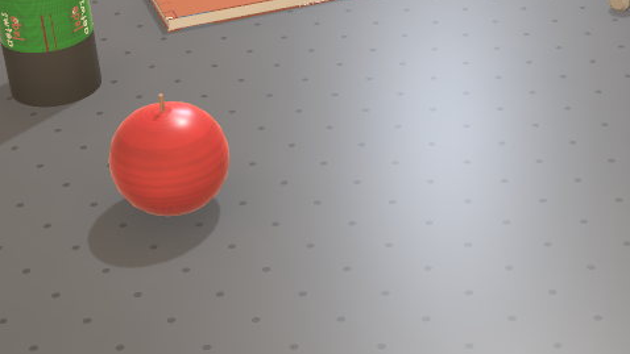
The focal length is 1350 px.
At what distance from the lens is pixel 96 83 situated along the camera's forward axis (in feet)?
3.01

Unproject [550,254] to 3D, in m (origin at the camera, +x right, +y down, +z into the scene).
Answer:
(0.127, 0.042, 0.723)

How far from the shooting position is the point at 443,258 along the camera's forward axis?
2.386ft

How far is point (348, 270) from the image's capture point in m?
0.72

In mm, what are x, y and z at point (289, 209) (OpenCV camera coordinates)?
(-15, 19, 778)

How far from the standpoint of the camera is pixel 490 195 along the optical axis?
77.7cm

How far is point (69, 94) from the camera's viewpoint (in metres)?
0.90

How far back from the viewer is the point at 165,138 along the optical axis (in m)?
0.74

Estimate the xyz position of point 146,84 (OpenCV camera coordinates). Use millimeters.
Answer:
(-113, -62, 920)

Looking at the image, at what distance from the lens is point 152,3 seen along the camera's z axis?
3.380 feet

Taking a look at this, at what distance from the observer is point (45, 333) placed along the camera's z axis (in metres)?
0.70

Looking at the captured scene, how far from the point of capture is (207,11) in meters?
0.99
